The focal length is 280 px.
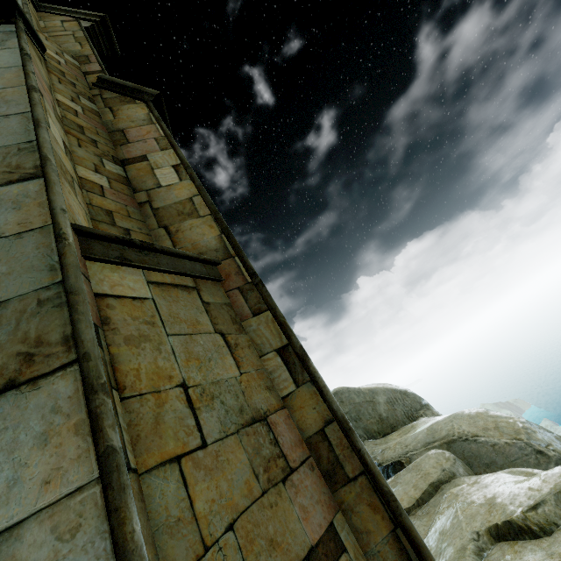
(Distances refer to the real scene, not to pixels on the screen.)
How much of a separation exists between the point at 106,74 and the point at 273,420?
746 cm

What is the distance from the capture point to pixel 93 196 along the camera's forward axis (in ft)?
10.7

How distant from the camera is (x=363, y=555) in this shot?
2.04m

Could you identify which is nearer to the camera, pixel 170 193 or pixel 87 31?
pixel 170 193

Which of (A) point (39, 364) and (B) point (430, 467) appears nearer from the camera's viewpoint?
(A) point (39, 364)

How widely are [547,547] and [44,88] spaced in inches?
265

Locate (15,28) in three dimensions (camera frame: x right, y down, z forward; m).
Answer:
(-3.52, -3.35, 3.73)

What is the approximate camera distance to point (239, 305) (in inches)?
122

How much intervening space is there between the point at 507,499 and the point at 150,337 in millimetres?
3417

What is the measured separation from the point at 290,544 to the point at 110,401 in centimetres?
141

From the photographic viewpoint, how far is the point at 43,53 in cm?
493

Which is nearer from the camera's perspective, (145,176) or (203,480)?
(203,480)

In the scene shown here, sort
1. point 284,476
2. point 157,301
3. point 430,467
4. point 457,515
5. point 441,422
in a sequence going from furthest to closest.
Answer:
point 441,422 > point 430,467 > point 457,515 > point 157,301 > point 284,476

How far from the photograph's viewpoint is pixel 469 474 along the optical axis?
16.6ft

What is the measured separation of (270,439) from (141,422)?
1006mm

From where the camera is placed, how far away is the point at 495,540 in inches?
91.6

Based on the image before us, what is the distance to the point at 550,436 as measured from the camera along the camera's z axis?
559 cm

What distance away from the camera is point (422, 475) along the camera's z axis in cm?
518

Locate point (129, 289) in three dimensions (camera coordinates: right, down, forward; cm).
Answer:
(-120, 7, 222)

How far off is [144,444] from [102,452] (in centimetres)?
36

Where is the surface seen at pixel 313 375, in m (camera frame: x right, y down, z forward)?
(0.31, 0.91, 2.67)

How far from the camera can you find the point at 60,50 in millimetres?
5844

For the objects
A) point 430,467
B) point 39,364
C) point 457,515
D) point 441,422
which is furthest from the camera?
point 441,422
